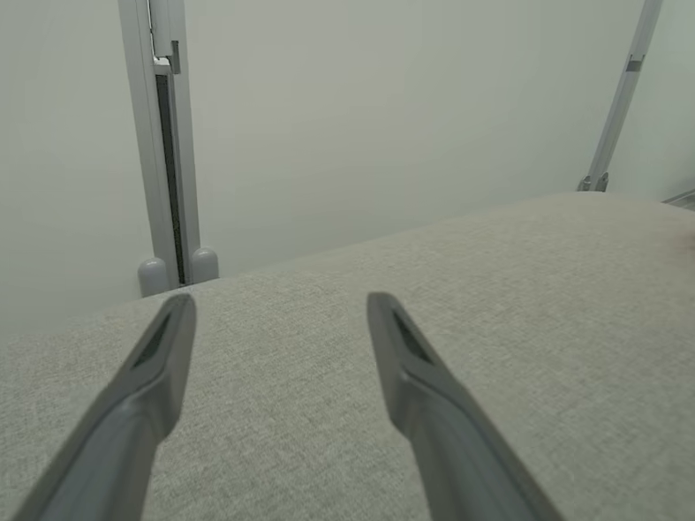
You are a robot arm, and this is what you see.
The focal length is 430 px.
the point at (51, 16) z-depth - 15.6 inches
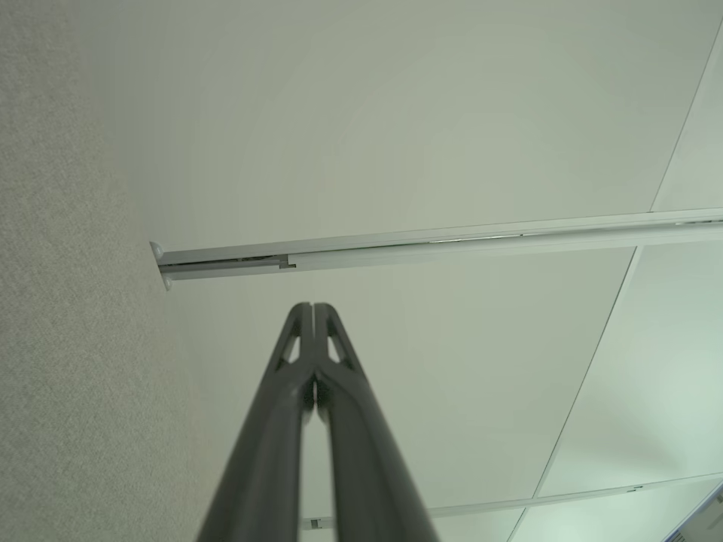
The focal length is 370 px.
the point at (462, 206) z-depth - 30.1 inches
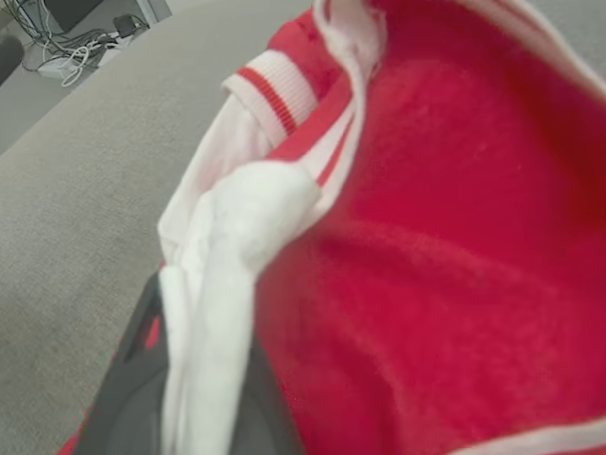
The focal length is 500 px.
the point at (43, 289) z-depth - 10.0 inches
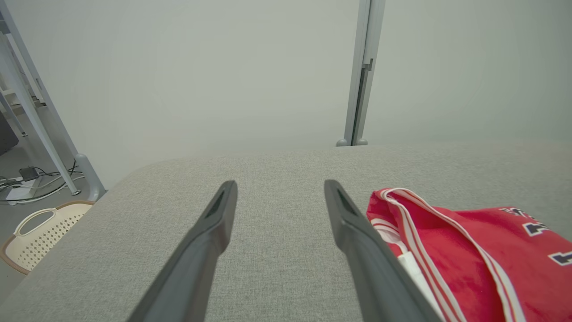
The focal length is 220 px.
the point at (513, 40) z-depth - 25.2 inches
